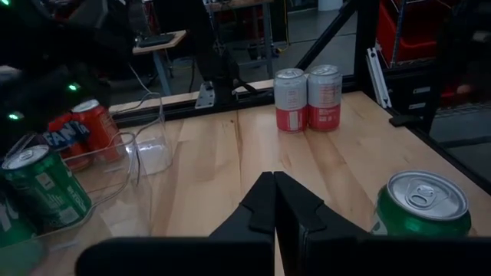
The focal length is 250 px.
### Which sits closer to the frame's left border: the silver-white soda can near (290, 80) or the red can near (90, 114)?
the red can

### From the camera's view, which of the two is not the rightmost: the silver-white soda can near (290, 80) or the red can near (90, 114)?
the red can

